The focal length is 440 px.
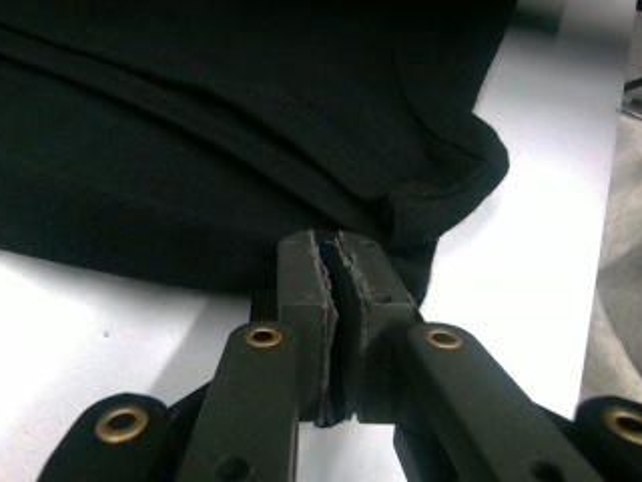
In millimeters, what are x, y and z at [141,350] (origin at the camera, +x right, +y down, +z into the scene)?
(-47, 29, 111)

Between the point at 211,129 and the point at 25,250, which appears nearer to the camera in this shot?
the point at 25,250

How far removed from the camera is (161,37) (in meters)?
0.159

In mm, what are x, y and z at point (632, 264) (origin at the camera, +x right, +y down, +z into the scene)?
(186, 14, 275)

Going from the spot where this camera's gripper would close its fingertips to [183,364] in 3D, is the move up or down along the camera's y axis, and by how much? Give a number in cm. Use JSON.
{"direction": "down", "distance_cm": 2.6}

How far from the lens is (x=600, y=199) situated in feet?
0.553

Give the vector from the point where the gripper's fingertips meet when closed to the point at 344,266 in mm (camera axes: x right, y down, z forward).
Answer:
(3, -1, -22)

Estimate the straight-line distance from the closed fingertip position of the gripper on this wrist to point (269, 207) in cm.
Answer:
3.4

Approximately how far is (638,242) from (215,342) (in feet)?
0.908

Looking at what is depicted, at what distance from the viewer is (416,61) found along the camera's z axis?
18.0cm

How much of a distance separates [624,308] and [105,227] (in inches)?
11.10

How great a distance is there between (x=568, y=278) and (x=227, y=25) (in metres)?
0.155

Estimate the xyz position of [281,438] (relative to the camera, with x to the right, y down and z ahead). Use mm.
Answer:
(-5, 24, 52)

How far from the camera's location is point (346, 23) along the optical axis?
0.184 m

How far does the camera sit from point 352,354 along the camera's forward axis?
83mm

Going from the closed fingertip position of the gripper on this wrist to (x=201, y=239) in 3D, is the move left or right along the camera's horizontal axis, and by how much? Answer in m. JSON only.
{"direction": "left", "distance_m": 0.036}

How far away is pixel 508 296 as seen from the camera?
0.464 ft

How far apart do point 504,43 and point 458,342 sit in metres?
0.174

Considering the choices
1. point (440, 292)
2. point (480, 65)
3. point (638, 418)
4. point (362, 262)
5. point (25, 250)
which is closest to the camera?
point (638, 418)

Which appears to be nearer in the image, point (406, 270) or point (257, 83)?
point (406, 270)

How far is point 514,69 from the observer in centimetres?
19.3

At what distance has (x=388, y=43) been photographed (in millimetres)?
183

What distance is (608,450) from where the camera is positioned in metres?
0.057

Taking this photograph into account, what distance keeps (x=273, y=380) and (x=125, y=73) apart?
13.2cm

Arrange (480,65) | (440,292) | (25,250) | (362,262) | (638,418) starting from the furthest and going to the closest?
(480,65) → (440,292) → (25,250) → (362,262) → (638,418)

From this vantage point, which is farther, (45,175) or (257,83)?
(257,83)

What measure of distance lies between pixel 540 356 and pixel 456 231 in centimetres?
4.5
